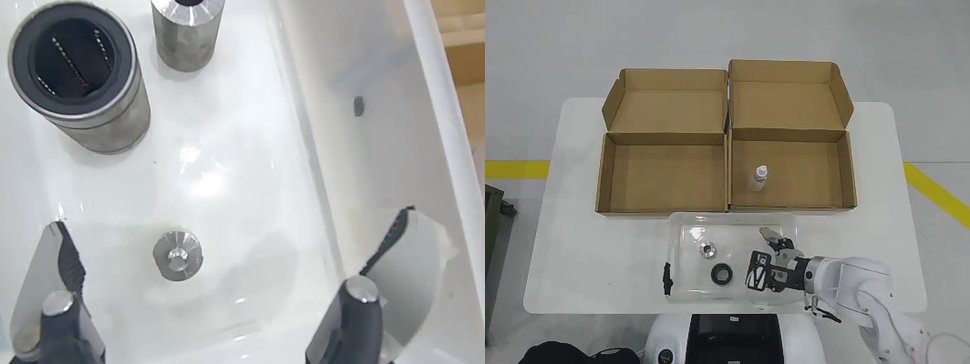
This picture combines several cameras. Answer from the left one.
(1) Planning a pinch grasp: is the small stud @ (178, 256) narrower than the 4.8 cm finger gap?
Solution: yes
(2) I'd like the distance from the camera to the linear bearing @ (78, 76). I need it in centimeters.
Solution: I'd say 15.9 cm.
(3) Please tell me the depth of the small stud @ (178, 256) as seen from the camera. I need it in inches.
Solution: The depth is 5.6 in.
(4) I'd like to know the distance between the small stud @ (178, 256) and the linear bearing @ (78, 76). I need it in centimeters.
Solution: Looks like 11.0 cm.
